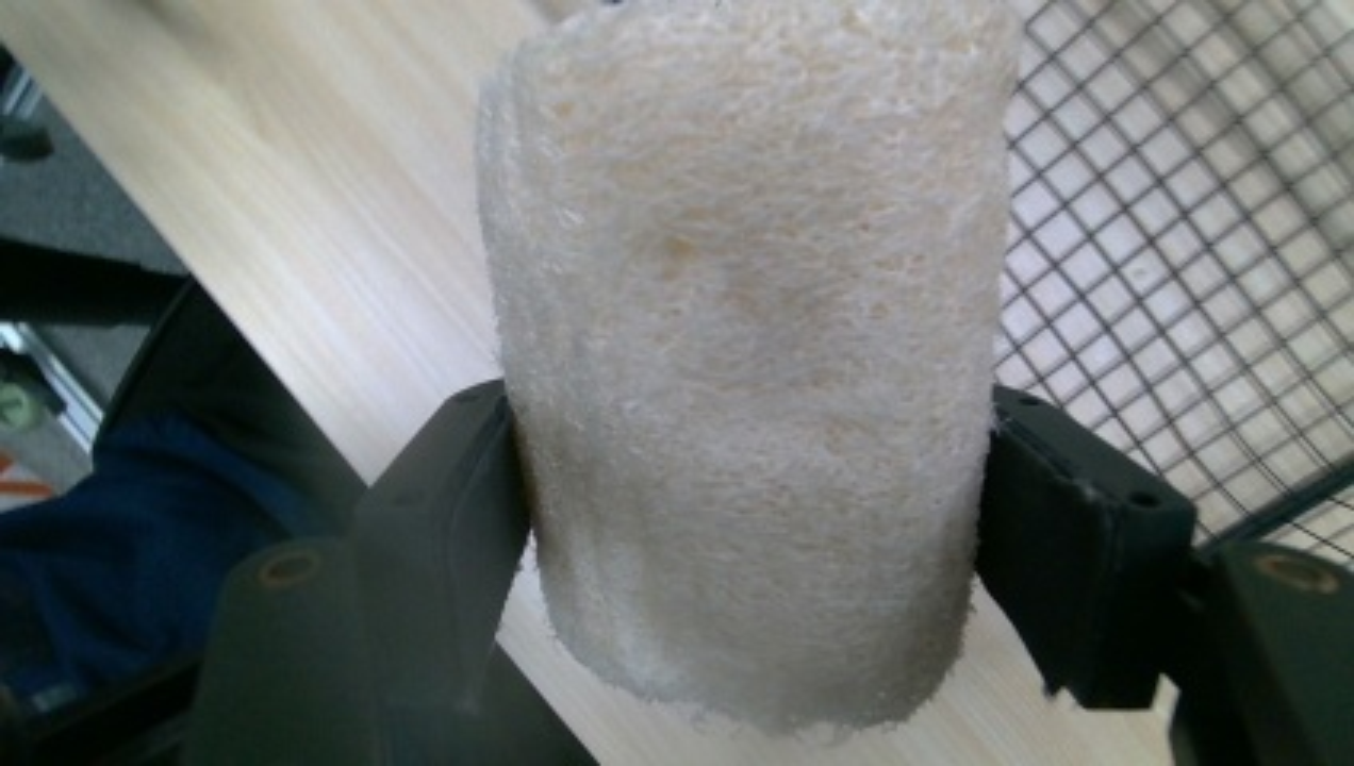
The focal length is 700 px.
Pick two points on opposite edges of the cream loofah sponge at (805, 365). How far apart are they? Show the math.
Actual size ≈ 5.4 cm
Edge pixels: (502, 365), (994, 365)
Size in the image = 994 - 502 = 492 px
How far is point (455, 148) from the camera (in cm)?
26.9
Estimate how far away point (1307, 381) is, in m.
0.22
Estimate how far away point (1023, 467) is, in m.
0.08
